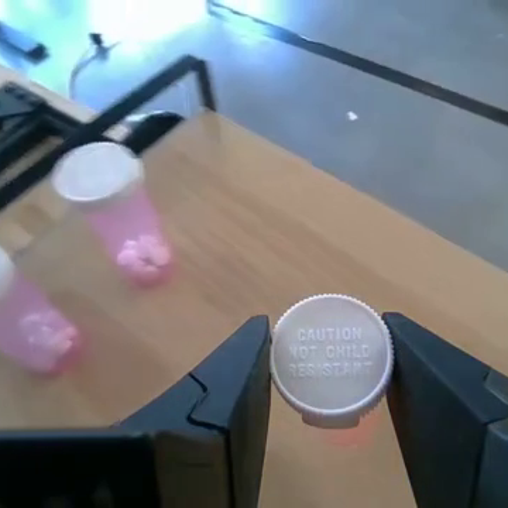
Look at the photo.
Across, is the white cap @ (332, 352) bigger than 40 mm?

no

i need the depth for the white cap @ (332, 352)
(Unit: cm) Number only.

9.3

